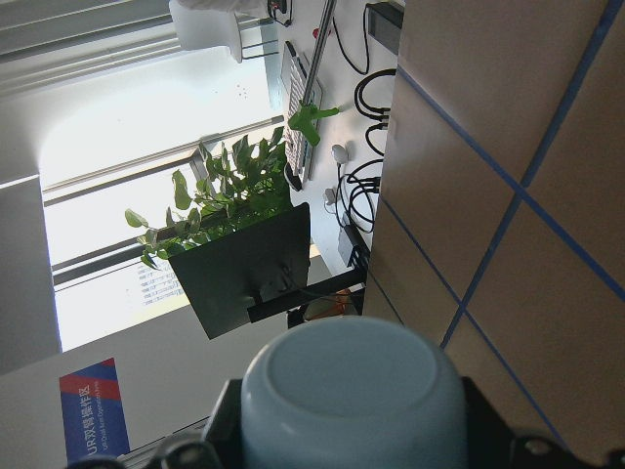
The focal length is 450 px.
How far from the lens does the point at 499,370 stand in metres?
0.611

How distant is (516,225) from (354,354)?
408 mm

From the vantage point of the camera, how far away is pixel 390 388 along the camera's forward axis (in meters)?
0.110

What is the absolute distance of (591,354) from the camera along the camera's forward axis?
0.440 m

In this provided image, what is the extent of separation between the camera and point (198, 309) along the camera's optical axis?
1122 mm

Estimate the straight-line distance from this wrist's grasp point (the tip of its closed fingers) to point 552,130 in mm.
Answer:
333

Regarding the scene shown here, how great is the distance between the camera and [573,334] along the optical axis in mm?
454

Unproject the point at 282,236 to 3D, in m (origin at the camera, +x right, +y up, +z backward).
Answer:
(-0.072, -0.006, -1.032)

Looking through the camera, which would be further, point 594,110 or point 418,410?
point 594,110

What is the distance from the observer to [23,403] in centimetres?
236.0

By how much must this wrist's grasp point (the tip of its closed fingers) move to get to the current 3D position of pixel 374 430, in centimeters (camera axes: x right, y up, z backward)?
(0.1, 1.5, 6.1)

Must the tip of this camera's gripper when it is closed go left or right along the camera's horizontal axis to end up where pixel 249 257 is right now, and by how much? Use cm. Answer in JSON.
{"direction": "left", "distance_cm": 15.9}

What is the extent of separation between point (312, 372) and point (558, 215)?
1.240ft

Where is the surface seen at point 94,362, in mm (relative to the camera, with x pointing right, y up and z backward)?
(-1211, -701, -2493)

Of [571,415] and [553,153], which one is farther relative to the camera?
[571,415]

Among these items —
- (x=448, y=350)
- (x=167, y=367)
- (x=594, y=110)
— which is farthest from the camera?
(x=167, y=367)

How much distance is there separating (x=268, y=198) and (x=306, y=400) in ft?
9.564

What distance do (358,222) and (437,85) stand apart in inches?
24.50

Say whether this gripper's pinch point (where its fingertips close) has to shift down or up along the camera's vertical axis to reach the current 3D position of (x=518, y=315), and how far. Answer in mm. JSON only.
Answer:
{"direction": "down", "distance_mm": 36}

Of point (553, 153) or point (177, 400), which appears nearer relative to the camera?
point (553, 153)

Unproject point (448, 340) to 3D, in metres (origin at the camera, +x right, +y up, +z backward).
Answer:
(0.214, -0.169, -0.725)

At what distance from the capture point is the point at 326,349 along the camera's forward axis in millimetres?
126

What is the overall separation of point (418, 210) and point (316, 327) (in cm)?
55.0

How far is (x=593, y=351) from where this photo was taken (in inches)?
17.16

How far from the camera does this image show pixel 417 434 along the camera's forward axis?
0.330ft

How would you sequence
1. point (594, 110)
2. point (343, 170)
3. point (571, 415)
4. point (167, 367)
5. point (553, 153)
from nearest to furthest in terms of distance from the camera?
point (594, 110) → point (553, 153) → point (571, 415) → point (343, 170) → point (167, 367)

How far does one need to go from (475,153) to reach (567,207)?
4.89 inches
